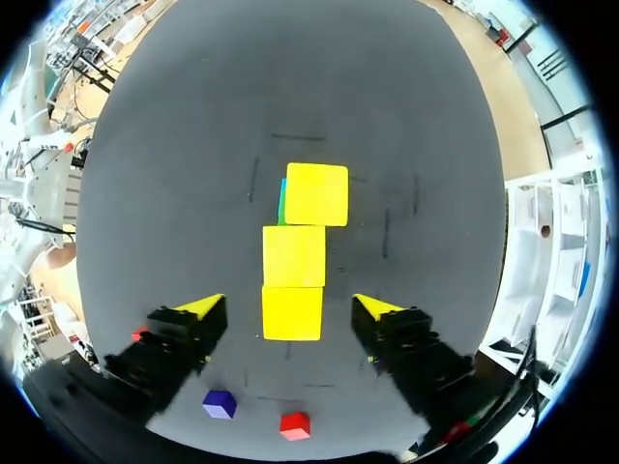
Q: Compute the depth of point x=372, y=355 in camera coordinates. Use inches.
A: I'd estimate 2.6 in.
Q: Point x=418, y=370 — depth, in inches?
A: About 1.6 in from the camera.
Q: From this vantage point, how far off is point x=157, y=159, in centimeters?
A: Roughly 19.2 cm from the viewpoint.
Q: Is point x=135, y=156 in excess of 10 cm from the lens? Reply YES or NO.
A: YES
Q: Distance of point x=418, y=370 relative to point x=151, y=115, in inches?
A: ~13.3 in
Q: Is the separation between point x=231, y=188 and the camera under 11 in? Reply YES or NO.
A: YES
